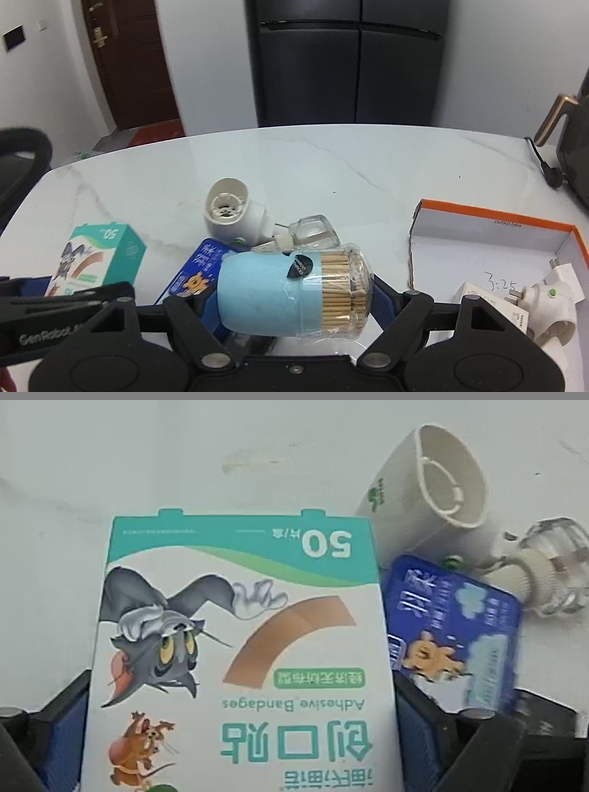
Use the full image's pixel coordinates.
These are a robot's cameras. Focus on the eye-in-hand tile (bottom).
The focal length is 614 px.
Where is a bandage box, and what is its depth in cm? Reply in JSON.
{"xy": [241, 681], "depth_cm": 12.7}
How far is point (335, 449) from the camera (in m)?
0.320
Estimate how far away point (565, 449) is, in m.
0.354
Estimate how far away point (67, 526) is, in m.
0.265
